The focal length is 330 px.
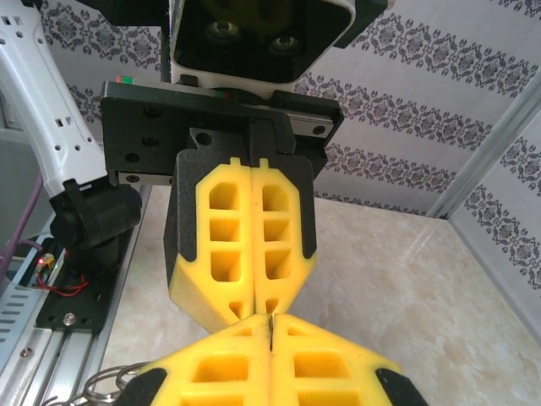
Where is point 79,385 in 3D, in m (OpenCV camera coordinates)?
(-0.199, 0.186, 0.343)

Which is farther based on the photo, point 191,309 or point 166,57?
point 166,57

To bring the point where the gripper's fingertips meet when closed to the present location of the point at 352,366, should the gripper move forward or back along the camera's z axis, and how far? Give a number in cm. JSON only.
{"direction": "back", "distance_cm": 2.9}

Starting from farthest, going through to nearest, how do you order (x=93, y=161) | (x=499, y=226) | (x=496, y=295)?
(x=499, y=226)
(x=496, y=295)
(x=93, y=161)

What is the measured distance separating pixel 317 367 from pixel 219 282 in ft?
0.147

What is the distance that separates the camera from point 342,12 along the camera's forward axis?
8.8 centimetres

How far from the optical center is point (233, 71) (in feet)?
0.408

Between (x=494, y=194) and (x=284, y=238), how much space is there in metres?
0.834

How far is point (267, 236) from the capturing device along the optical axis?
0.124 metres

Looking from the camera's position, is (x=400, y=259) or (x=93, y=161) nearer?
(x=93, y=161)

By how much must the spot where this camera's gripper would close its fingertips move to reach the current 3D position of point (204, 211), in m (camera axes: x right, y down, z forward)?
(-0.022, -0.034, 0.016)

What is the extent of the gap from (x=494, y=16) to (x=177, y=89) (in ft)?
2.357

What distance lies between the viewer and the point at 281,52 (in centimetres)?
10.9

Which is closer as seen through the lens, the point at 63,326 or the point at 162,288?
the point at 63,326

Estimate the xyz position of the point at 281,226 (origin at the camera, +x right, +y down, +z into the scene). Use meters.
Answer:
(0.004, 0.007, 0.123)

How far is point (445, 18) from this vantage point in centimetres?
59.4

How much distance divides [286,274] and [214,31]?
8.3 centimetres

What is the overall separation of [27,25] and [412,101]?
655 mm

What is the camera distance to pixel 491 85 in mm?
687

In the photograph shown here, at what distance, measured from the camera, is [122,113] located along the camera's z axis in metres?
0.116

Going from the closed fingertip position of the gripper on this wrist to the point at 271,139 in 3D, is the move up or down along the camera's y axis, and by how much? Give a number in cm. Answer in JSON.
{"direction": "up", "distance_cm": 6.1}

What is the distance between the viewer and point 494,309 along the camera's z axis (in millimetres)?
628

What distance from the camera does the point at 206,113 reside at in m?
0.123

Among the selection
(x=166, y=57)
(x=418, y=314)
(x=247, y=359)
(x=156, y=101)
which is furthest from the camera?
(x=418, y=314)

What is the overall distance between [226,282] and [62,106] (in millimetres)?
348

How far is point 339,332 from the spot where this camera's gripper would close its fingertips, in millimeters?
434

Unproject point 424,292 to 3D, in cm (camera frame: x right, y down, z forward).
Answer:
(28.3, 15.7, 60.8)
